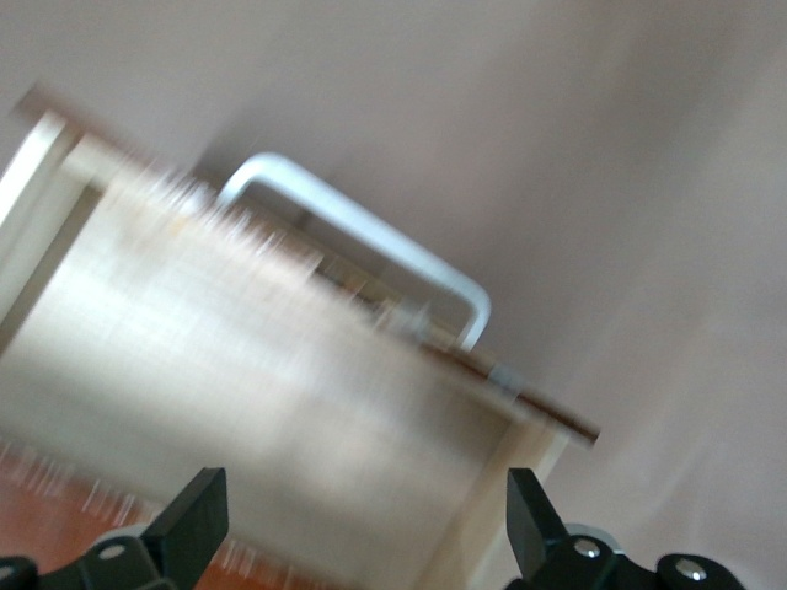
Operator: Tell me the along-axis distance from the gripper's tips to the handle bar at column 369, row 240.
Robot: 26 centimetres
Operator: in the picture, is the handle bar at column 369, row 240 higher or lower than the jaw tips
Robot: higher
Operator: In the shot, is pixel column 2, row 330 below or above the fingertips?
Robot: above
